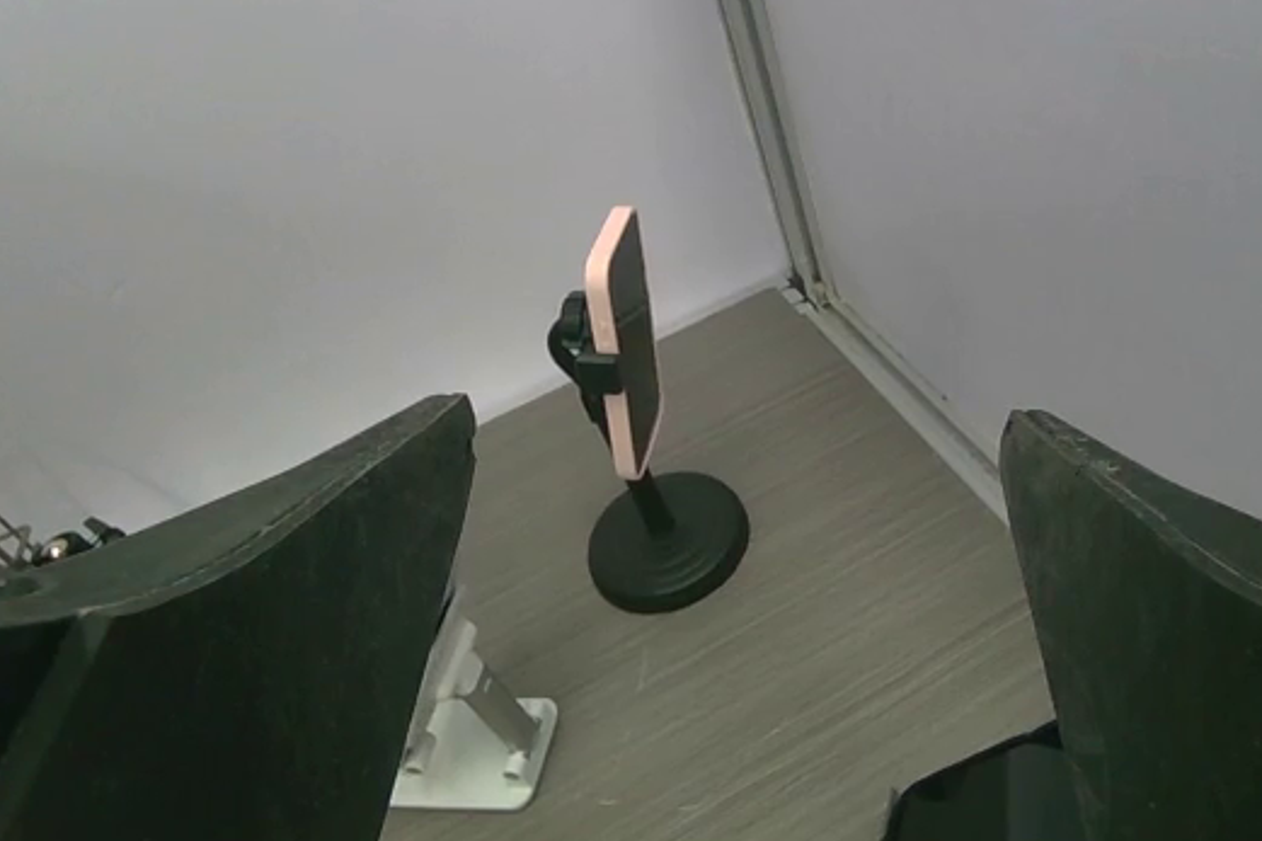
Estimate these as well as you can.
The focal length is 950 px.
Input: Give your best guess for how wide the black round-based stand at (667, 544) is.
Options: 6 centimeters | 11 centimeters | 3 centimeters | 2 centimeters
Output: 11 centimeters
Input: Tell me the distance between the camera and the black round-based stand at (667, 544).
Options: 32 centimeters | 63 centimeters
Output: 63 centimeters
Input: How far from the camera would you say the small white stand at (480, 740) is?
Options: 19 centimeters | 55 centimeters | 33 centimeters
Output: 55 centimeters
